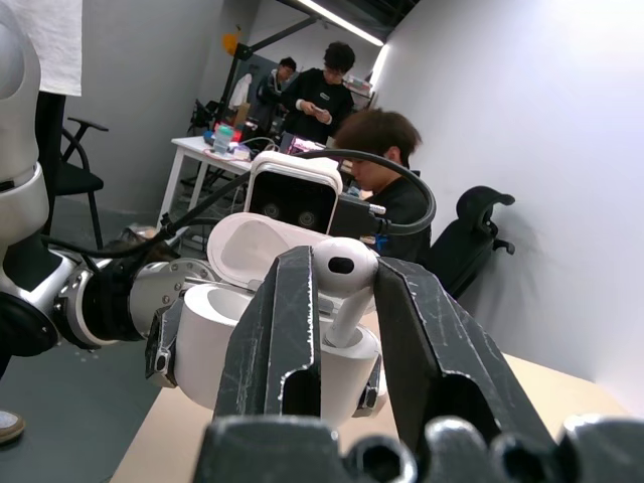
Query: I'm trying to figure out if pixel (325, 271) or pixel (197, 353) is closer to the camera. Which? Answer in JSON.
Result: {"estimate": "pixel (325, 271)"}
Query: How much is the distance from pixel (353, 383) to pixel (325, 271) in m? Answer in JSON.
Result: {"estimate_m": 0.043}
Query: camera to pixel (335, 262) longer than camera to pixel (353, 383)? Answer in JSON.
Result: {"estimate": false}
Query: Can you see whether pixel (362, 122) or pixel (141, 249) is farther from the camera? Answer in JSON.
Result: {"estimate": "pixel (362, 122)"}
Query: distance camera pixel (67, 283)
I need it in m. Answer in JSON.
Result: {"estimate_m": 0.295}
